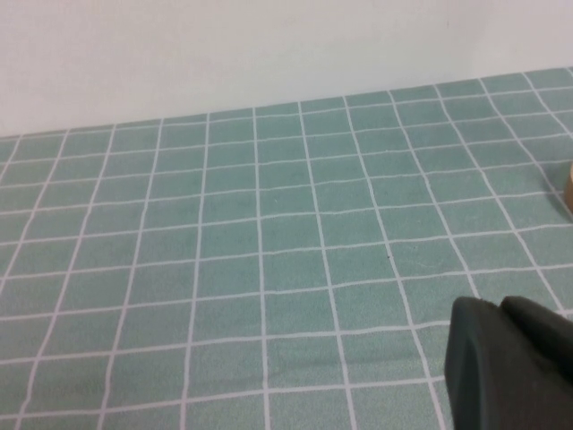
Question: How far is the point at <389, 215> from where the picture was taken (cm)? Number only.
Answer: 45

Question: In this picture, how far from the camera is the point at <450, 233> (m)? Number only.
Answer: 0.43

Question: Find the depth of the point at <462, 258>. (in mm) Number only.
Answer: 411

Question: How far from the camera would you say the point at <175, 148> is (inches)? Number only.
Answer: 22

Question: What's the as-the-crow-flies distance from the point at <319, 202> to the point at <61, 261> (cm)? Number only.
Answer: 22

